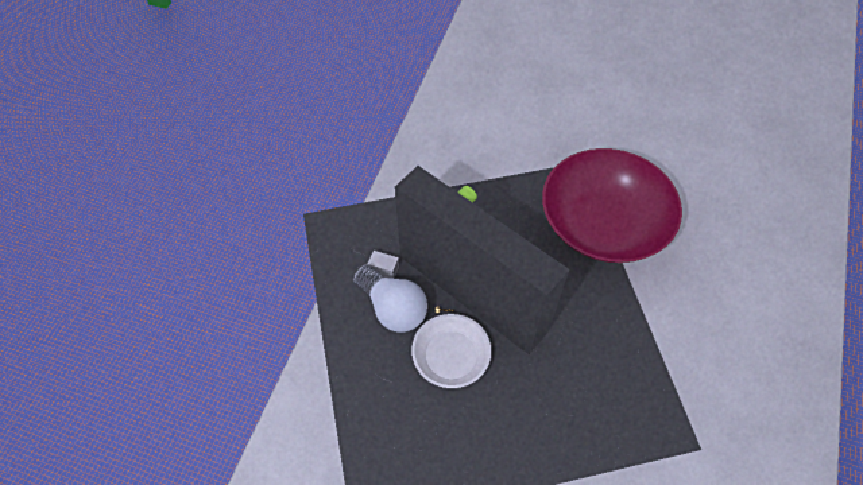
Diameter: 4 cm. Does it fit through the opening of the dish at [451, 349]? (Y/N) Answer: Y
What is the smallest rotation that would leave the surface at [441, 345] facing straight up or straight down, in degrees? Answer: roughly 0 degrees
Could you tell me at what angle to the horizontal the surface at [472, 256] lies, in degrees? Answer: roughly 90 degrees
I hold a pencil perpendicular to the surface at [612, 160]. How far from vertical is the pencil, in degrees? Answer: roughly 59 degrees
